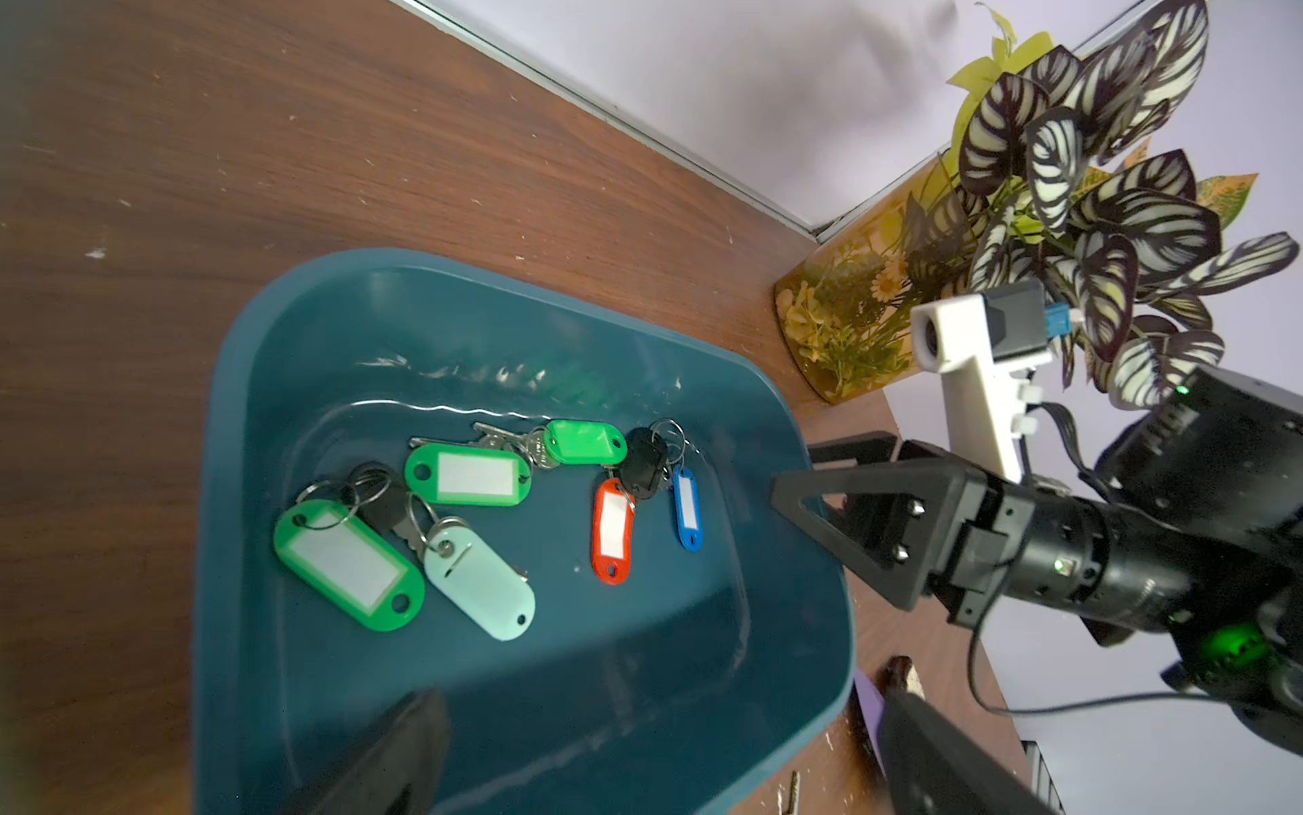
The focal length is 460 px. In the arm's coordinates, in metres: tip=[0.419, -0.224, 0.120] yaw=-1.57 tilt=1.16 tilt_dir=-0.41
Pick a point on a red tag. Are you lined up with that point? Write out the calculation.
Red tag: pixel (613, 511)
Going straight down, the gripper lands at: (460, 712)
Error right in the image: about 0.058 m
Error up in the image: about 0.082 m
Image right, in the arm's axes = (cos(yaw), sin(yaw)) = (cos(-1.57), sin(-1.57)) = (0.001, -1.000)
Image up, in the arm's axes = (-sin(yaw), cos(yaw)) = (1.000, 0.001)
Move = error right * image right + error up * image up = 0.058 * (0.001, -1.000) + 0.082 * (1.000, 0.001) = (0.082, -0.058) m
New position = tip + move = (0.419, -0.224) + (0.082, -0.058) = (0.501, -0.282) m
Distance to move = sqrt(0.082^2 + (-0.058)^2) = 0.100 m
Lined up (within 0.02 m)? 0.100 >= 0.02, so no
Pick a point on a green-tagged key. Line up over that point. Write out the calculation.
Green-tagged key: pixel (581, 443)
Going straight down, the gripper lands at: (460, 712)
Error right in the image: about 0.033 m
Error up in the image: about 0.107 m
Image right, in the arm's axes = (cos(yaw), sin(yaw)) = (cos(-1.57), sin(-1.57)) = (0.001, -1.000)
Image up, in the arm's axes = (-sin(yaw), cos(yaw)) = (1.000, 0.001)
Move = error right * image right + error up * image up = 0.033 * (0.001, -1.000) + 0.107 * (1.000, 0.001) = (0.107, -0.033) m
New position = tip + move = (0.419, -0.224) + (0.107, -0.033) = (0.526, -0.257) m
Distance to move = sqrt(0.107^2 + (-0.033)^2) = 0.112 m
Lined up to begin with (within 0.02 m)? 0.112 >= 0.02, so no
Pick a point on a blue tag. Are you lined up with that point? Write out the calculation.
Blue tag: pixel (685, 482)
Going straight down, the gripper lands at: (460, 712)
Error right in the image: about 0.106 m
Error up in the image: about 0.110 m
Image right, in the arm's axes = (cos(yaw), sin(yaw)) = (cos(-1.57), sin(-1.57)) = (0.001, -1.000)
Image up, in the arm's axes = (-sin(yaw), cos(yaw)) = (1.000, 0.001)
Move = error right * image right + error up * image up = 0.106 * (0.001, -1.000) + 0.110 * (1.000, 0.001) = (0.110, -0.106) m
New position = tip + move = (0.419, -0.224) + (0.110, -0.106) = (0.529, -0.330) m
Distance to move = sqrt(0.110^2 + (-0.106)^2) = 0.153 m
Lined up (within 0.02 m)? 0.153 >= 0.02, so no
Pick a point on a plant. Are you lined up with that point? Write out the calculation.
Plant: pixel (1115, 236)
Going straight down, the gripper lands at: (460, 712)
Error right in the image: about 0.234 m
Error up in the image: about 0.218 m
Image right, in the arm's axes = (cos(yaw), sin(yaw)) = (cos(-1.57), sin(-1.57)) = (0.001, -1.000)
Image up, in the arm's axes = (-sin(yaw), cos(yaw)) = (1.000, 0.001)
Move = error right * image right + error up * image up = 0.234 * (0.001, -1.000) + 0.218 * (1.000, 0.001) = (0.218, -0.234) m
New position = tip + move = (0.419, -0.224) + (0.218, -0.234) = (0.637, -0.458) m
Distance to move = sqrt(0.218^2 + (-0.234)^2) = 0.320 m
Lined up (within 0.02 m)? 0.320 >= 0.02, so no
